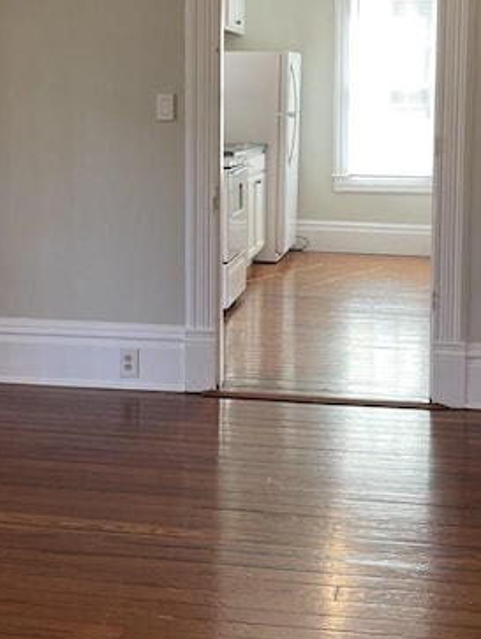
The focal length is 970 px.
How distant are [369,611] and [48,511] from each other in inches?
44.8

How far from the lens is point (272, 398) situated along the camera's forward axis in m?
4.40

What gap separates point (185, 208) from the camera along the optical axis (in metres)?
4.29

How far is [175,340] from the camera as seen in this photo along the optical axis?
4.44m

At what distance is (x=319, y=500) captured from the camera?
336cm

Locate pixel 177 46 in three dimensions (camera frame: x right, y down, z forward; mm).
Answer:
(-279, -1200, 4130)

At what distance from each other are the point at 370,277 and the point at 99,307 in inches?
124

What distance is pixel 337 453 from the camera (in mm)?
3787

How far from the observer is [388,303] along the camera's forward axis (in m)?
6.27

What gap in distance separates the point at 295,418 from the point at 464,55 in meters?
1.69

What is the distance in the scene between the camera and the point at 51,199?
4362mm

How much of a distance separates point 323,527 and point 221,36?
215cm

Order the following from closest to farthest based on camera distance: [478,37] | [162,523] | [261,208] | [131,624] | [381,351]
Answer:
[131,624], [162,523], [478,37], [381,351], [261,208]

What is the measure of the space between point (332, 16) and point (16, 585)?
605cm

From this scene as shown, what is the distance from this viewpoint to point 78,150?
14.1 feet

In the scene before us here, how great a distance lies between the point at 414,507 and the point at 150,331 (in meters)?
1.60

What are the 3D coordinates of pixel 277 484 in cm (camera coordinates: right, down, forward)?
(13, 57, 349)

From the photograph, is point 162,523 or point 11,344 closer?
point 162,523

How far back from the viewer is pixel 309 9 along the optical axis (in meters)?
7.74

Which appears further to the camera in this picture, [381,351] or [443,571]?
[381,351]

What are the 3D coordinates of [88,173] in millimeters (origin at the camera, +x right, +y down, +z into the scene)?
(-687, -664, 4318)

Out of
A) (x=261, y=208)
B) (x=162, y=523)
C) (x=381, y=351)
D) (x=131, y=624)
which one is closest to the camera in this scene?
(x=131, y=624)

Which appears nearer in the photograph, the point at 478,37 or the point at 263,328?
the point at 478,37
